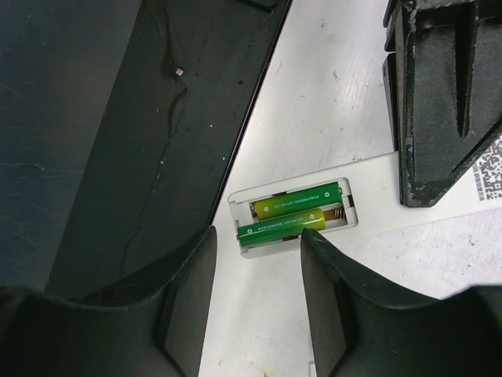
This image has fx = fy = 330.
Along the tool axis, the green battery at pixel (327, 194) sits beyond the tool tip by 1.9 cm.
Seen from the wrist camera, the green battery at pixel (327, 194) is offset from the fingertips by 3.3 cm to the right.
